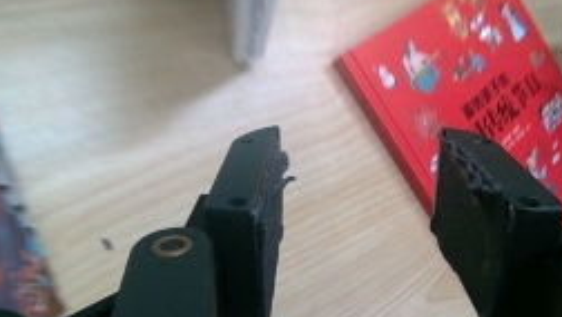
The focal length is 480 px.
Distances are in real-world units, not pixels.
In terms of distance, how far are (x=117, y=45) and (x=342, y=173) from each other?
13.2cm

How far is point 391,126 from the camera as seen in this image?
278 mm

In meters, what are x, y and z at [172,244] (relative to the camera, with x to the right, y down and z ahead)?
(-0.017, 0.013, 0.076)

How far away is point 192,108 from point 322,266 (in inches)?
4.13

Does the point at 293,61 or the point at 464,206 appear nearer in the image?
the point at 464,206

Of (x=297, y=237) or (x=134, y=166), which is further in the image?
(x=297, y=237)

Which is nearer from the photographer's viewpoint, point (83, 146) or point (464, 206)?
point (464, 206)

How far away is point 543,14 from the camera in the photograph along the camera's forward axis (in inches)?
15.09

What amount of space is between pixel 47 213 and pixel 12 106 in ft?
0.156

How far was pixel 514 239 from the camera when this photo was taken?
0.074m

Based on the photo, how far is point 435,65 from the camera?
303 mm

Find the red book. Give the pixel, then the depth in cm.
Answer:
[496, 103], 32.0 cm

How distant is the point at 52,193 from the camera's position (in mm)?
209

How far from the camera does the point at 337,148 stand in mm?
272

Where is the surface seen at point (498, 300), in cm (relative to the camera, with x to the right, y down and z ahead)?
(3.6, 2.4, 7.8)

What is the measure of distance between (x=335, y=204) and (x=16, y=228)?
0.150 m

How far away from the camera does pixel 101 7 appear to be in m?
0.233

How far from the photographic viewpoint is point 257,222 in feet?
0.260
